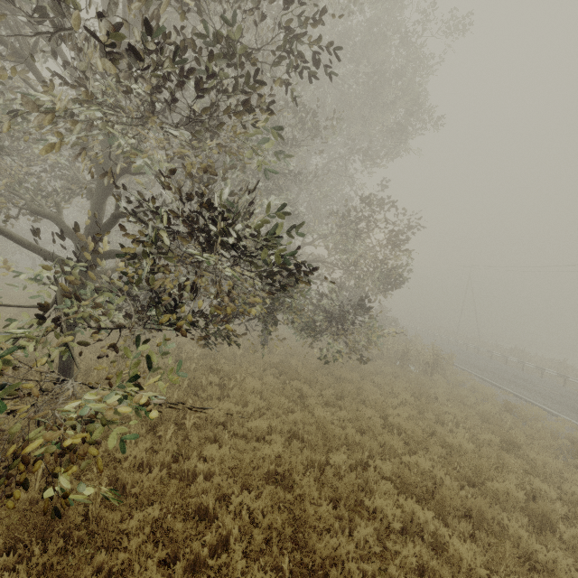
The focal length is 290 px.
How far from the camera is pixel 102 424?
3.04 metres

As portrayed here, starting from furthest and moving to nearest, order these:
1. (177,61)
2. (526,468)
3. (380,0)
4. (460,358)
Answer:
(460,358)
(380,0)
(526,468)
(177,61)

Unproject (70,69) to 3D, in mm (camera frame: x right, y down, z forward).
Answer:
(-4717, -4736, 6250)

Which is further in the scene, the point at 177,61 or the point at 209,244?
the point at 209,244

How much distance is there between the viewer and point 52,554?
346 centimetres

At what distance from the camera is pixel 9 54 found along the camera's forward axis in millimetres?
5039

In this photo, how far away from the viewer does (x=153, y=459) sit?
546 cm

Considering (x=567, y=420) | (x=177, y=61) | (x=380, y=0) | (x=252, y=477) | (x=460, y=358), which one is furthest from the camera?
(x=460, y=358)

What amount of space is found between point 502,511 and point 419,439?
213 cm

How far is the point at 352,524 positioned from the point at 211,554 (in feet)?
8.01

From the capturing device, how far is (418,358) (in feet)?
61.4

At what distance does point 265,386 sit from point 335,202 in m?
13.7

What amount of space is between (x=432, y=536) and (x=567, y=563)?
2028 millimetres

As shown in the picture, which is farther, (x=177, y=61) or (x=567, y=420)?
(x=567, y=420)

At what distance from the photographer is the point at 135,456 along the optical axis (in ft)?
18.3

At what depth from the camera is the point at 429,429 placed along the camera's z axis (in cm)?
923

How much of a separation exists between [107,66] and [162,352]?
314 centimetres

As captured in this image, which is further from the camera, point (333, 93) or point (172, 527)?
point (333, 93)

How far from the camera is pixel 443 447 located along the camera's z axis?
8336 mm

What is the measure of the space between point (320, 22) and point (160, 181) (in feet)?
9.84

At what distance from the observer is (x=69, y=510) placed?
374 centimetres

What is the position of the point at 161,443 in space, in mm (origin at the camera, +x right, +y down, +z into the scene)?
(-2710, 3285, 6129)

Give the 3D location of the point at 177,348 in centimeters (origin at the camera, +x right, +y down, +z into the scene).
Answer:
(-468, 248, 1212)
